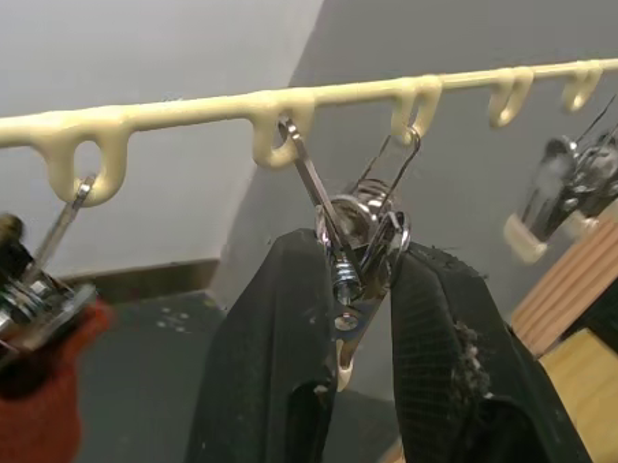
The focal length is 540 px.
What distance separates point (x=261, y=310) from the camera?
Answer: 7.3 cm
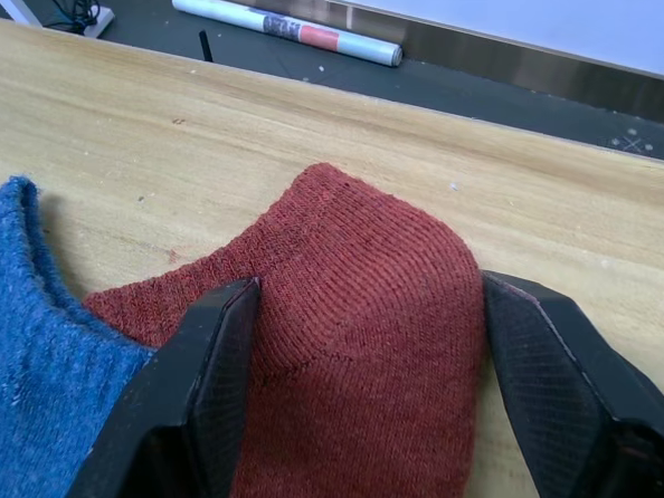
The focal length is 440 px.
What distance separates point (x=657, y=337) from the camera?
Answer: 9.9 cm
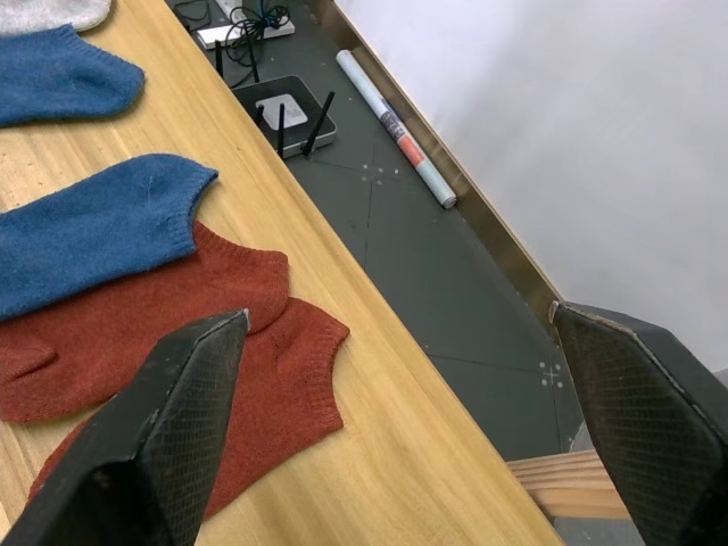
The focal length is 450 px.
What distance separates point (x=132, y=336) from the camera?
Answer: 24.5 cm
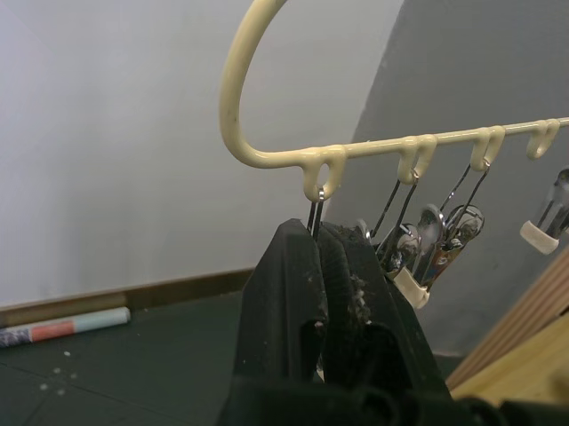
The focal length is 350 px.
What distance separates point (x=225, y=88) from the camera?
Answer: 8.3 cm
